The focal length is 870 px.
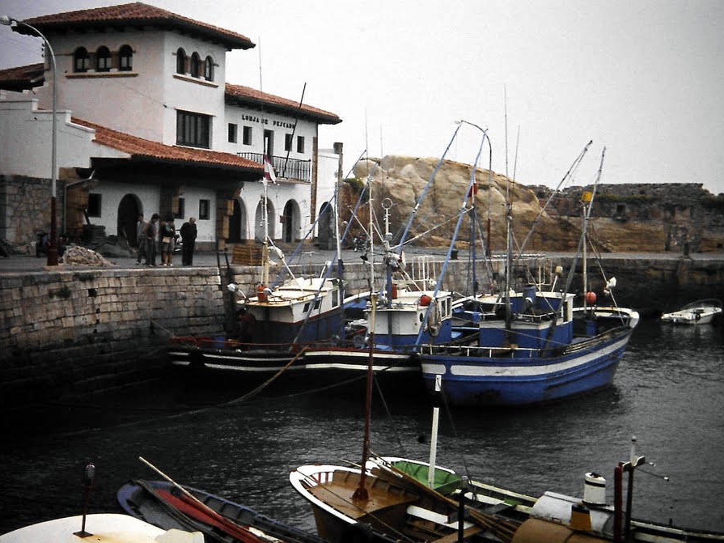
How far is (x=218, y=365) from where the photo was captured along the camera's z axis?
24009mm

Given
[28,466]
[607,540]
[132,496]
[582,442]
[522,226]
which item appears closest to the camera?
[607,540]

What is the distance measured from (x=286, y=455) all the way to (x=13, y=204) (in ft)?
56.1

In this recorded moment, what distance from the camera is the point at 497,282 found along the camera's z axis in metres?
34.9

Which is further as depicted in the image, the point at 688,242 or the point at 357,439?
the point at 688,242

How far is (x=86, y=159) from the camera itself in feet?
106

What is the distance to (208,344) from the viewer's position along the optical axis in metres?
24.8

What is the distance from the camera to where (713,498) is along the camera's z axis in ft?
55.4

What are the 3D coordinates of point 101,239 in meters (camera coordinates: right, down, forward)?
(-9.93, -1.20, 32.94)

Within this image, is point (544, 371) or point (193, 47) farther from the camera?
point (193, 47)

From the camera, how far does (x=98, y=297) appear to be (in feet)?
78.9

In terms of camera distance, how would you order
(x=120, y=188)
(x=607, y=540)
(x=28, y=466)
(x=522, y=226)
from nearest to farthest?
(x=607, y=540) → (x=28, y=466) → (x=120, y=188) → (x=522, y=226)

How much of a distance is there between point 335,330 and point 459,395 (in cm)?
637

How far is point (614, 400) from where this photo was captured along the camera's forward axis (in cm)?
2559

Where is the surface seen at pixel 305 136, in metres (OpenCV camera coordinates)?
(-2.99, -7.13, 45.69)

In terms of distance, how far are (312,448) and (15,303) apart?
27.4 ft

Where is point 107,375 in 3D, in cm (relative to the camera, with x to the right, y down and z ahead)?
(-693, 285, 2357)

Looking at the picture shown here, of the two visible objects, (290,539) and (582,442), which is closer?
(290,539)

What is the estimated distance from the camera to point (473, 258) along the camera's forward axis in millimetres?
31886

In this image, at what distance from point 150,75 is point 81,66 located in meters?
3.45

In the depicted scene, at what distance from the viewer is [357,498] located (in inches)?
479

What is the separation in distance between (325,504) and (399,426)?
967cm

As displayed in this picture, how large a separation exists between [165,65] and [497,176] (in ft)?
103
